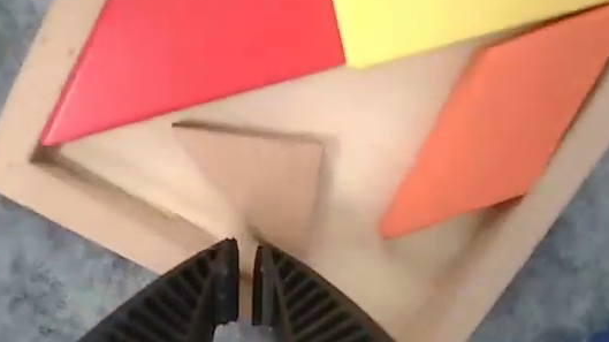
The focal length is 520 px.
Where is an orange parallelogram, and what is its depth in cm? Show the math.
Location: (494, 124)
Endpoints: (456, 87), (556, 146)
Size in the image = sqrt((556 - 456)^2 + (146 - 87)^2) = 116 px
Actual size ≈ 2.6 cm
Distance from the camera = focal length * actual size / size in the image = 520 * 2.6 / 116 = 11.7 cm
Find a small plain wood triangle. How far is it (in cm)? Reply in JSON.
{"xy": [258, 177], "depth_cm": 12.0}
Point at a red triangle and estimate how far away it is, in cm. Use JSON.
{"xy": [207, 9], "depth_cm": 10.7}
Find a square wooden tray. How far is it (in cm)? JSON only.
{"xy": [12, 171], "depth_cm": 11.1}
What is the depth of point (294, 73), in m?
0.110
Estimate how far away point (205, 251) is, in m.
0.110
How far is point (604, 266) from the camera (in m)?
0.132
